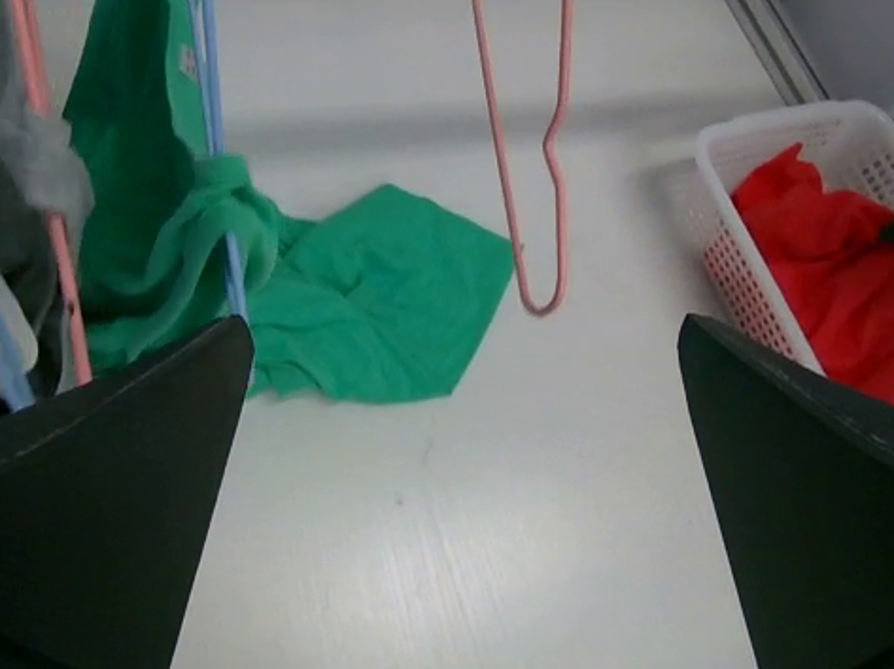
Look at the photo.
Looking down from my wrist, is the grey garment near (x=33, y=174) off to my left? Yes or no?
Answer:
Yes
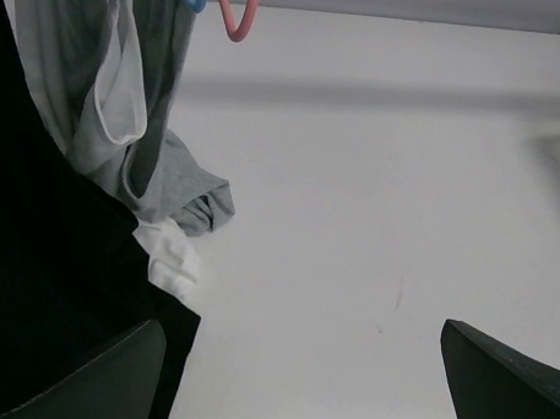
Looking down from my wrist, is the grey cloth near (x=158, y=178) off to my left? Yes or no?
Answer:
Yes
